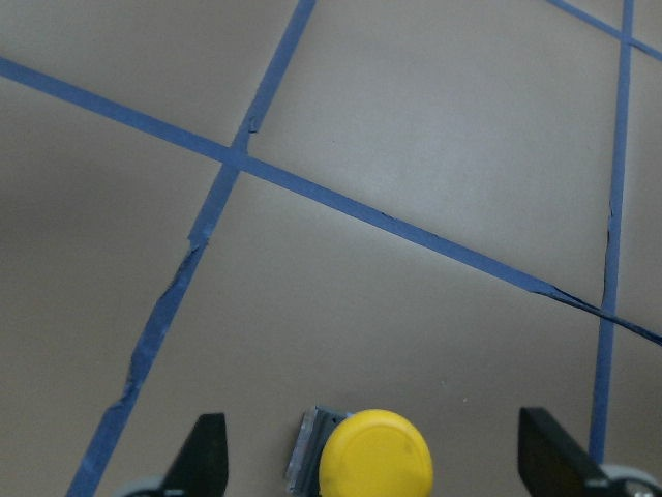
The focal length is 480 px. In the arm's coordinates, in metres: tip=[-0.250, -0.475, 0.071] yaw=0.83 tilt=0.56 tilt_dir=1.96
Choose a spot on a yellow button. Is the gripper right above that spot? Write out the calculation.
Yellow button: at (375, 456)
Going straight down, the gripper lands at: (368, 421)
Error right in the picture: about 0.002 m
Error up in the picture: about -0.011 m
Picture right, in the arm's axes = (cos(yaw), sin(yaw)) = (cos(0.83), sin(0.83)) = (0.675, 0.738)
Picture up, in the arm's axes = (-sin(yaw), cos(yaw)) = (-0.738, 0.675)
Move = error right * picture right + error up * picture up = 0.002 * (0.675, 0.738) + (-0.011) * (-0.738, 0.675) = (0.009, -0.006) m
Goal = tip + move = (-0.250, -0.475) + (0.009, -0.006) = (-0.241, -0.481) m
Distance to move = sqrt(0.009^2 + (-0.006)^2) = 0.011 m
Lined up (within 0.02 m)? 0.011 < 0.02, so yes
